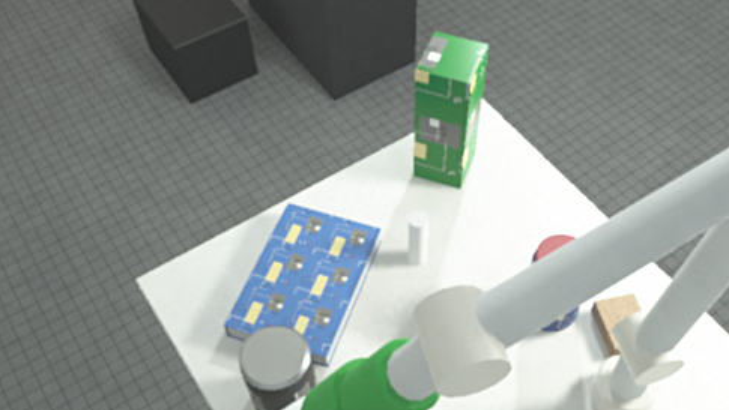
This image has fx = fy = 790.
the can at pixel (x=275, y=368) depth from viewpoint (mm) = 819
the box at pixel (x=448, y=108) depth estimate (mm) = 968
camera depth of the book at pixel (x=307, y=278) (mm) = 977
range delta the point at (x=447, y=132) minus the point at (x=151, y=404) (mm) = -865
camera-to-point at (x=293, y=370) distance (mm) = 817
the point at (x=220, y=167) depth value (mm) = 2284
